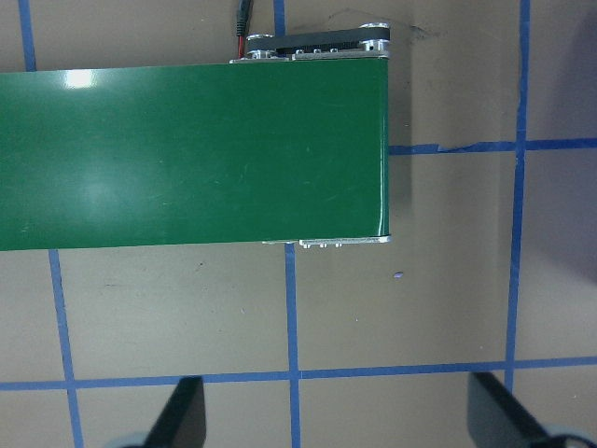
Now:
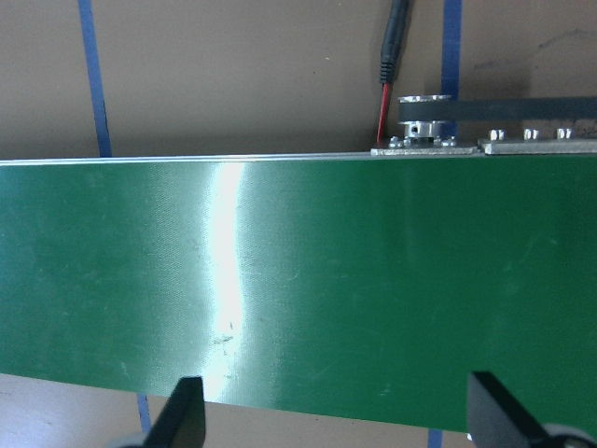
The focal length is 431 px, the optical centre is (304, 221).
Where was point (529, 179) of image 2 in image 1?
[316, 74]
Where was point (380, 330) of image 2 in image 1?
[241, 176]
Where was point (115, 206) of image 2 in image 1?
[52, 101]
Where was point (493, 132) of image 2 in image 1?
[297, 50]
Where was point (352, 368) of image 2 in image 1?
[225, 204]
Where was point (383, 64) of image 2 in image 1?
[238, 23]
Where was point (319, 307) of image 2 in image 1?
[201, 164]
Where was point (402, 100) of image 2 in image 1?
[249, 38]
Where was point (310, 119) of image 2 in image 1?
[192, 60]
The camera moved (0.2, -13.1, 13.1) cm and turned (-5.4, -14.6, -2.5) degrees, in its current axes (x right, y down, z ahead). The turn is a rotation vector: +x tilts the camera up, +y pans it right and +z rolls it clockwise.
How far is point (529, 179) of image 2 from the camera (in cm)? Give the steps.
In image 1: (316, 74)
Lens distortion: small
Without the rotation = (316, 74) rotated by (5.4, 14.6, 2.5) degrees = (440, 22)
Parallax in y = 22 - 179 = -157 px
Pixels from centre = 22 - 221 = -199 px
Depth = (focal length * move down - pixels from centre * move ahead) / parallax = (431 * (-13.1) - (-199) * 13.1) / (-157) = (-5646.1 - (-2606.9)) / (-157) = -3039.2 / (-157) = 19.4 cm
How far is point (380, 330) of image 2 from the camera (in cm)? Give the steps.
In image 1: (241, 176)
Lens distortion: small
Without the rotation = (241, 176) rotated by (5.4, 14.6, 2.5) degrees = (354, 134)
Parallax in y = 134 - 330 = -196 px
Pixels from centre = 134 - 221 = -87 px
Depth = (focal length * move down - pixels from centre * move ahead) / parallax = (431 * (-13.1) - (-87) * 13.1) / (-196) = (-5646.1 - (-1139.7)) / (-196) = -4506.4 / (-196) = 23.0 cm
